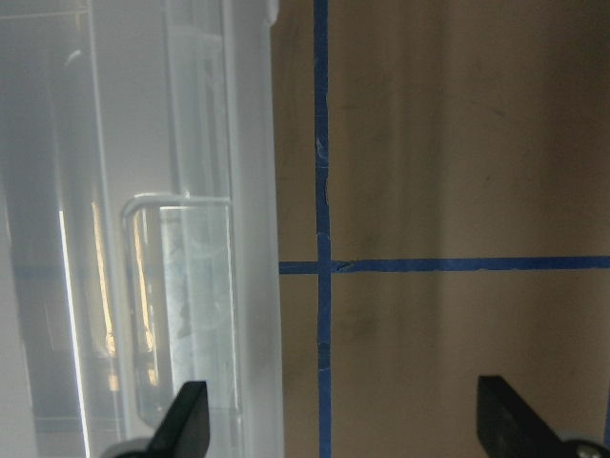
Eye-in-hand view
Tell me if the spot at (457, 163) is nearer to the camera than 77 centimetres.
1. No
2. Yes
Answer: 2. Yes
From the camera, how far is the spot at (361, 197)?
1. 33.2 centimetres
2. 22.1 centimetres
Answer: 1. 33.2 centimetres
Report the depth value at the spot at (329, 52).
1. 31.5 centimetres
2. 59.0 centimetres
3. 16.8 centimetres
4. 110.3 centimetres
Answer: 1. 31.5 centimetres
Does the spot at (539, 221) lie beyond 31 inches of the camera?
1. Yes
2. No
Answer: 2. No
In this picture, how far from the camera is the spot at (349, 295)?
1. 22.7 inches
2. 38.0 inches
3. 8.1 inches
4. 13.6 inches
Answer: 4. 13.6 inches
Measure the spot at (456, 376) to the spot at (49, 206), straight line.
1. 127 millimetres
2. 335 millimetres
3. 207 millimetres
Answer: 2. 335 millimetres
